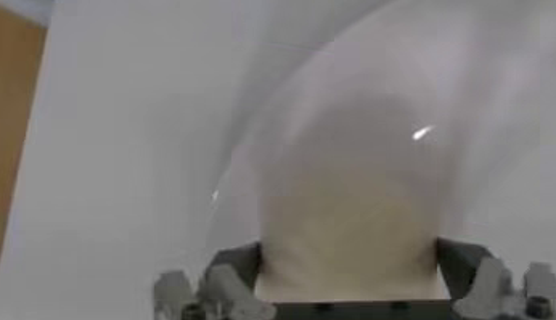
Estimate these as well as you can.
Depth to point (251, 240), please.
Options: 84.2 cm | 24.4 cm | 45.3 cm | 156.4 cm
24.4 cm
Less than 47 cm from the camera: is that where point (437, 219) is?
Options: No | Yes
Yes
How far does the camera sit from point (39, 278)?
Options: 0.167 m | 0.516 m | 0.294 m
0.294 m
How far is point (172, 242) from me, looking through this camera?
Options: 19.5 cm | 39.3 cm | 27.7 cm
27.7 cm
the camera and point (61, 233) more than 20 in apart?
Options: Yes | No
No
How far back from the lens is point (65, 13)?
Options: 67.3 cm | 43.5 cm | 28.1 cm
28.1 cm
